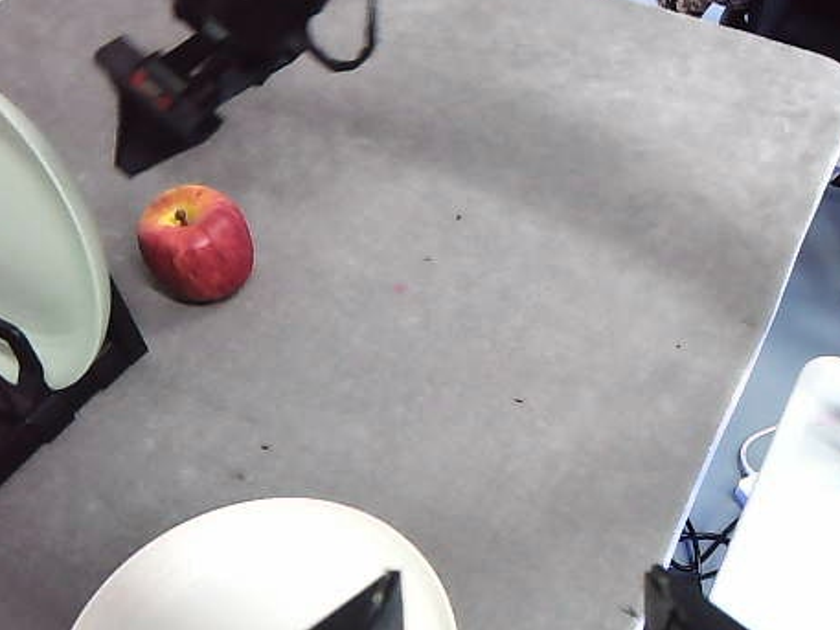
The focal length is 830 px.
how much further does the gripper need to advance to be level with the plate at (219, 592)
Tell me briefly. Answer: Around 28.9cm forward.
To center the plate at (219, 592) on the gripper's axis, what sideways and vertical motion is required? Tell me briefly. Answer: Shift 16.9cm to the left and 17.7cm down.
